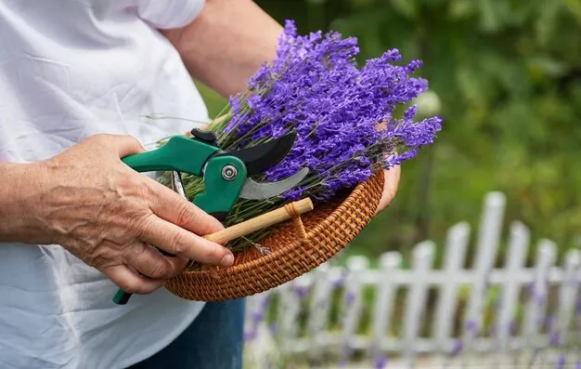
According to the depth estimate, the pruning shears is 1072 millimeters from the camera.
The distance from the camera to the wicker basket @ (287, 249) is 1067 millimeters.
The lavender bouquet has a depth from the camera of 1130 millimeters.
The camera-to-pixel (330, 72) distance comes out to 1162 millimeters.
